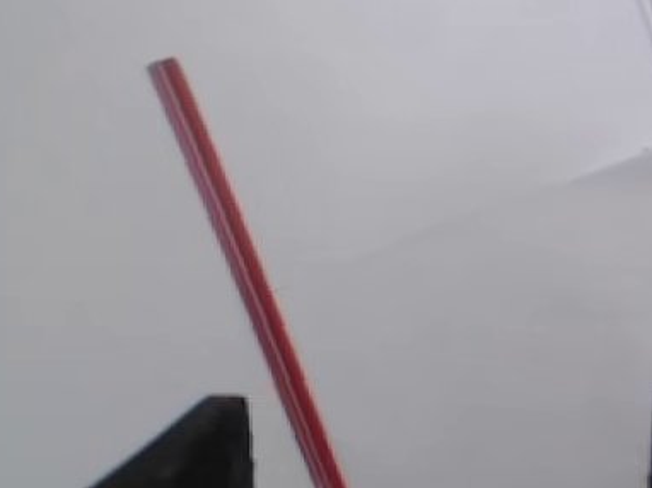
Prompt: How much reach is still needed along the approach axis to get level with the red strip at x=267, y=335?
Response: roughly 6.5 inches

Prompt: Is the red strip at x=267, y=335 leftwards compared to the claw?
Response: yes

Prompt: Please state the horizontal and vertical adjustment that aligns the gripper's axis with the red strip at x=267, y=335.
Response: left by 2.5 inches, down by 2.5 inches

